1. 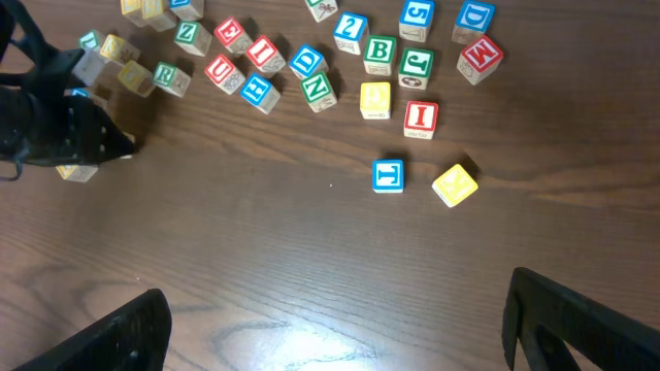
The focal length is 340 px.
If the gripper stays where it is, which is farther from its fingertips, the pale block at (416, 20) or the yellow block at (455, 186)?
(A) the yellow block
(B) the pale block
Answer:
B
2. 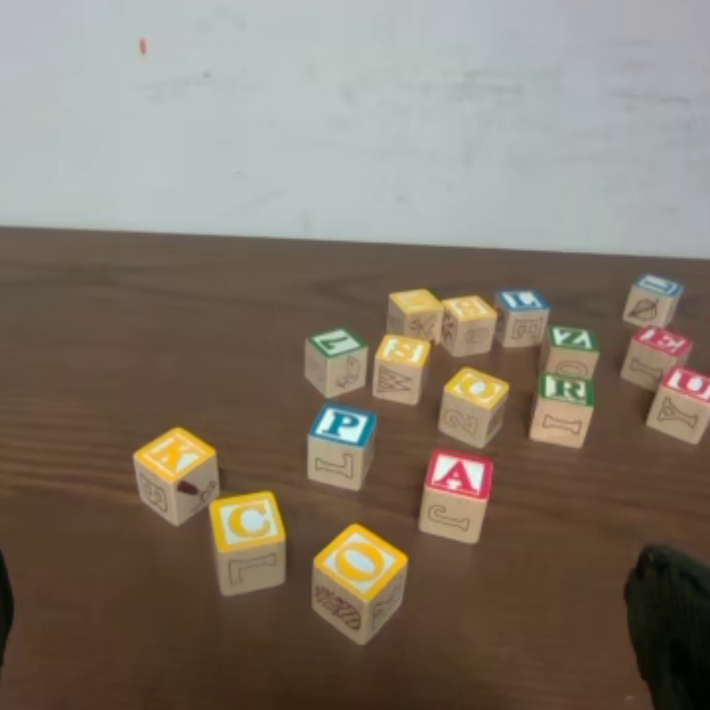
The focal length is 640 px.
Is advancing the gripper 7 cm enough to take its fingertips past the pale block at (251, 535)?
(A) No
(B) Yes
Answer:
A
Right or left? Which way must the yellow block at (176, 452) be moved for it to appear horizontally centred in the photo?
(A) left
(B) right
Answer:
B
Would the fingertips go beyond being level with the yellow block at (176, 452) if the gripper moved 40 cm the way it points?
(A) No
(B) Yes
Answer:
B
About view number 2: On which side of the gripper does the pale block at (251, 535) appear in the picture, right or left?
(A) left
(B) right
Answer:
A
